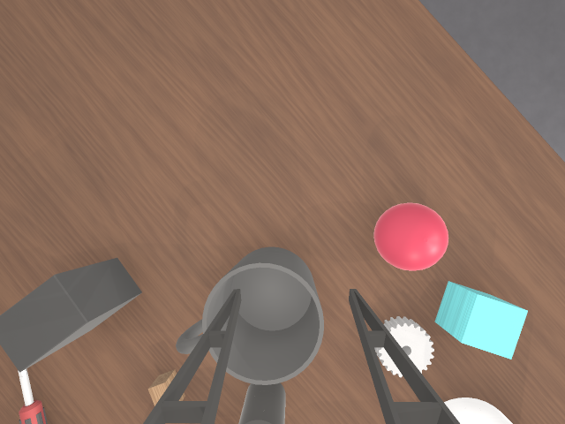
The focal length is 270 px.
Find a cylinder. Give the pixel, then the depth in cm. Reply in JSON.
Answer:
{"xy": [264, 405], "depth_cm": 22.6}

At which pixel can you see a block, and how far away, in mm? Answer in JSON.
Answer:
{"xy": [480, 320], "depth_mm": 216}

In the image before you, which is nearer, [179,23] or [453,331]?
[453,331]

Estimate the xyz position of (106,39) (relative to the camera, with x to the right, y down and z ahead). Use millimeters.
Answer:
(-173, -170, 268)

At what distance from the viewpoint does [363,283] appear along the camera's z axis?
0.854ft

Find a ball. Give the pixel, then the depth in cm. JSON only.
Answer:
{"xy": [410, 237], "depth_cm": 20.4}

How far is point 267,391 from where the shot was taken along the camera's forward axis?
243 millimetres

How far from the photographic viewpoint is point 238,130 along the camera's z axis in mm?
264

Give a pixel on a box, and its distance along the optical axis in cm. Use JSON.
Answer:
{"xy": [64, 310], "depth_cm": 19.7}

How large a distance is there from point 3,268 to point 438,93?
45.9 cm

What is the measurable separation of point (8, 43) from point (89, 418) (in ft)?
1.253

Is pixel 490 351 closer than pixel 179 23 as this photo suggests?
Yes

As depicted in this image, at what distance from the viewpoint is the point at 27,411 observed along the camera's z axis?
25.8 cm

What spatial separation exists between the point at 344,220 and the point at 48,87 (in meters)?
0.320

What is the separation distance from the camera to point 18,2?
10.69 inches

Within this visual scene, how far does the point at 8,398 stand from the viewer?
0.275 meters

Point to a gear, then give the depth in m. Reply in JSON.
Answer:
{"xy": [411, 341], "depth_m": 0.242}

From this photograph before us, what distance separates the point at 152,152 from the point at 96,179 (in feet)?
0.204

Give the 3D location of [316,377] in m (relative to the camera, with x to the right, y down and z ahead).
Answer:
(0.033, 0.159, 0.263)

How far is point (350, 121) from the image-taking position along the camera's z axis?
0.260 meters

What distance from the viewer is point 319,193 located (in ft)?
0.857

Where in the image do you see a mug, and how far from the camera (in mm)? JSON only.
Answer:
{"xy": [266, 317], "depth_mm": 260}
